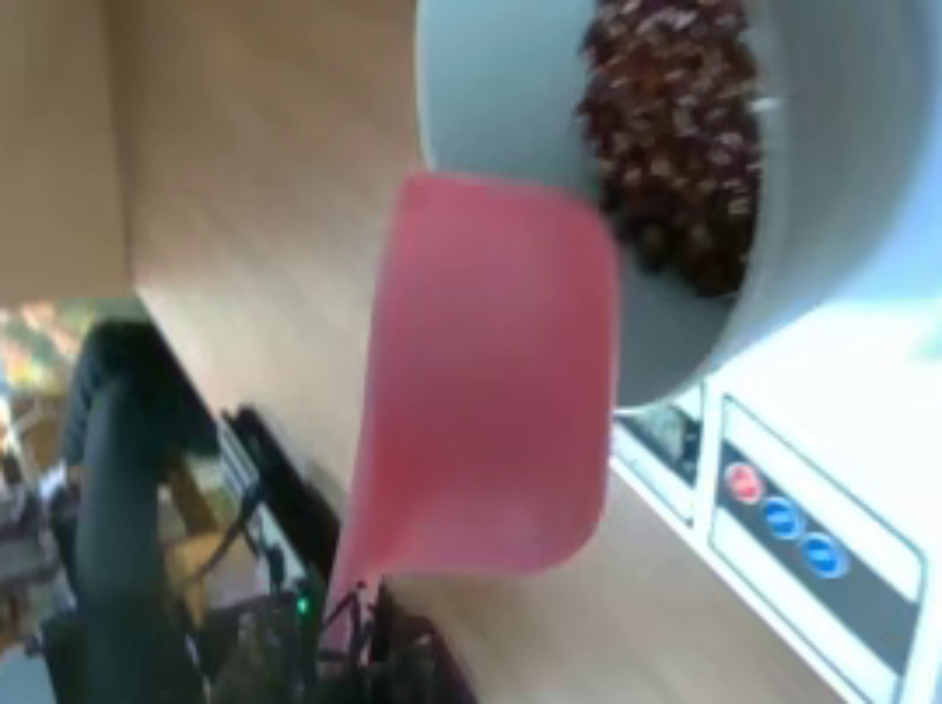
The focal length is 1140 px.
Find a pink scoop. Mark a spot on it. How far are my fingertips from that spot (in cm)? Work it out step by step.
Where the fingertips would meet: at (362, 671), depth ≈ 9.5 cm
Pink scoop: at (481, 481), depth ≈ 11.1 cm
Forward = object depth - fingertip depth = 11.1 - 9.5 = 1.6 cm
Right of the fingertips ≈ 1.2 cm
Down from the fingertips ≈ -1.3 cm
Distance = √(forward² + right² + down²) = √(1.6² + 1.2² + (-1.3)²) = 2.4 cm
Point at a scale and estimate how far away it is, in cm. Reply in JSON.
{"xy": [838, 467], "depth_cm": 25.8}
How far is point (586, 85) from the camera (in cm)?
27.6
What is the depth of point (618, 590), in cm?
39.4
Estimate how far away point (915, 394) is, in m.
0.231
